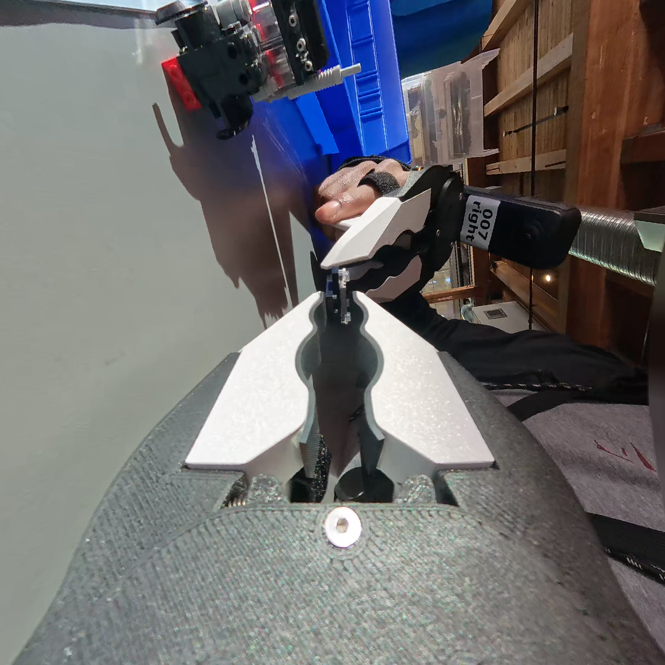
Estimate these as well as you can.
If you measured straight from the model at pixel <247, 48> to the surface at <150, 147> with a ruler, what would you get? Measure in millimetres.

Approximately 53 mm.

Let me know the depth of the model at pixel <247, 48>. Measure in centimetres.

It's roughly 10.9 cm from the lens.

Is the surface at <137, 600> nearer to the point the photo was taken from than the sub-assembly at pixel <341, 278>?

Yes.

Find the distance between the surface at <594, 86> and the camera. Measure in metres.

Depth: 2.693 m.

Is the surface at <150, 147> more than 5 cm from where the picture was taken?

Yes.

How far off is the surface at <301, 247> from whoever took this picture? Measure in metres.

It's about 0.239 m away.

